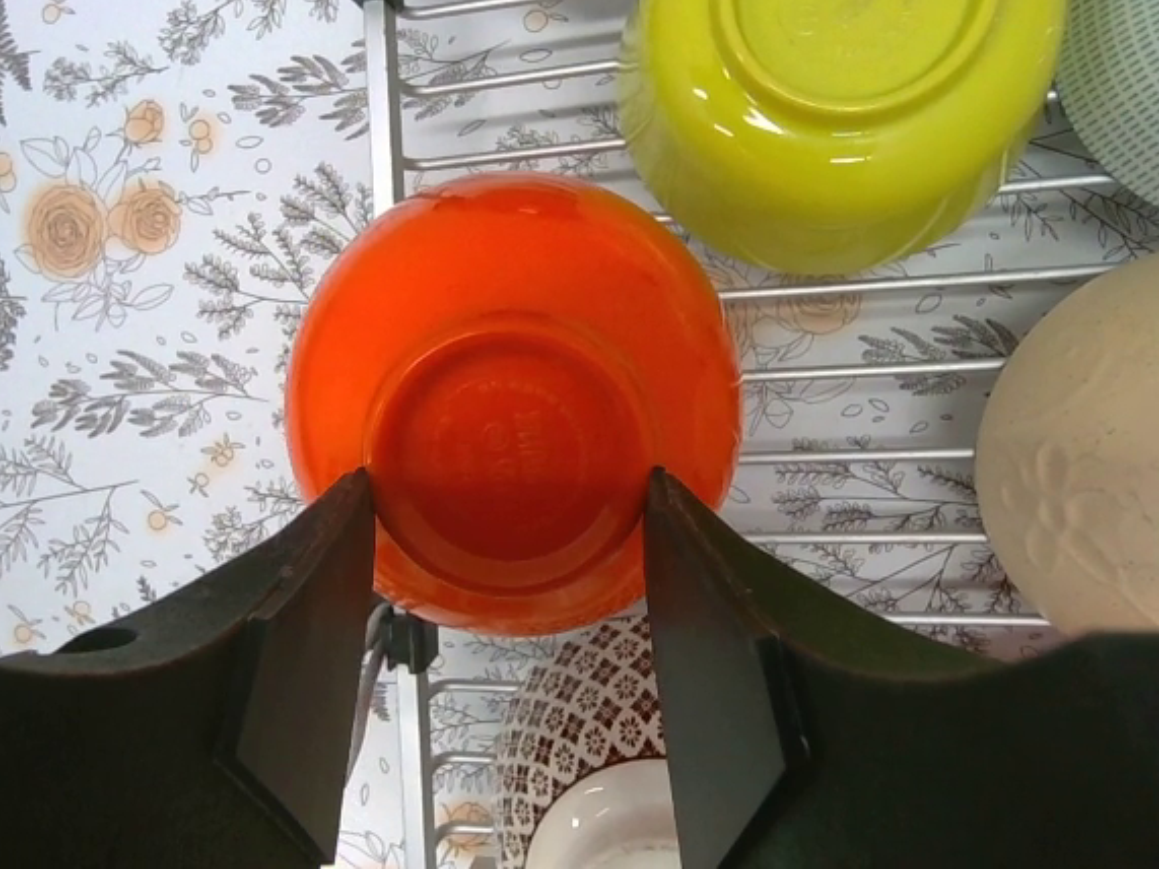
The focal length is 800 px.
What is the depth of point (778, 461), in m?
0.269
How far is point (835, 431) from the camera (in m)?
0.265
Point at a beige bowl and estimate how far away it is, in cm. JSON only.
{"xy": [1109, 443], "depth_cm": 17.2}
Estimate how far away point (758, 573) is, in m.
0.095
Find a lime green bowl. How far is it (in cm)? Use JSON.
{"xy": [845, 78], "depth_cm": 17.1}
